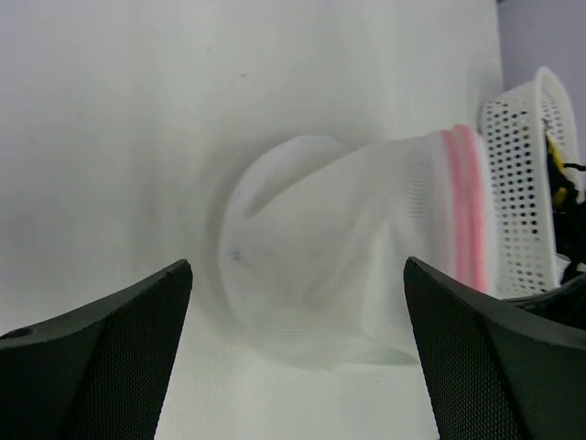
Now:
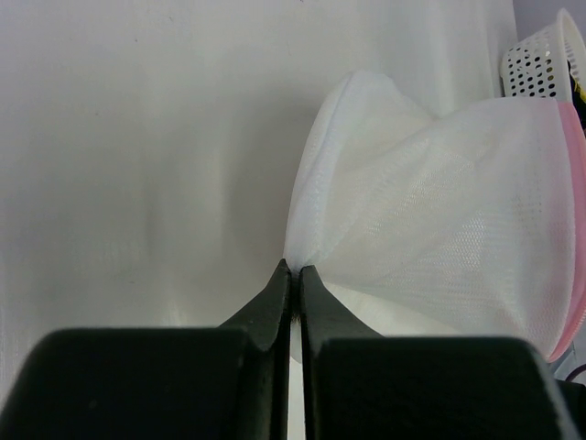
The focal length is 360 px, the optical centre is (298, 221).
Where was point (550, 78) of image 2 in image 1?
[526, 137]
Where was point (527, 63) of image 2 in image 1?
[505, 119]
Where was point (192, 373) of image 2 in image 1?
on the gripper
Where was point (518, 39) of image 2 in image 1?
[503, 89]
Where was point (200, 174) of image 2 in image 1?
[99, 277]
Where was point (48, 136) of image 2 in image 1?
out of view
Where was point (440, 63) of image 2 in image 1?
[408, 122]
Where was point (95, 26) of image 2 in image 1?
out of view
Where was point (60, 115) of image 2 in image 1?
out of view
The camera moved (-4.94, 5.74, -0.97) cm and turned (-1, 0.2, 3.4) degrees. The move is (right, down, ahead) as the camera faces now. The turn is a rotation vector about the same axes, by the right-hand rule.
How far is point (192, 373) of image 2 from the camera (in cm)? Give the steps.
Match in image 1: it moves with the camera, so can't triangulate
Depth: about 3.3 cm
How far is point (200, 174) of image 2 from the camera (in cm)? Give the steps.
Match in image 1: (99, 277)
Lens distortion: small
Corrected for the turn = (99, 277) rotated by (1, -0.2, -3.4) degrees = (101, 282)
Disparity in y = 282 - 174 = 108 px
Pixels from centre = 282 - 221 = 61 px
Depth = (focal length * move down - pixels from centre * move ahead) / disparity = (360 * 5.74 - 61 * (-0.97)) / 108 = (2066.4 - (-59.17)) / 108 = 2125.57 / 108 = 19.7 cm
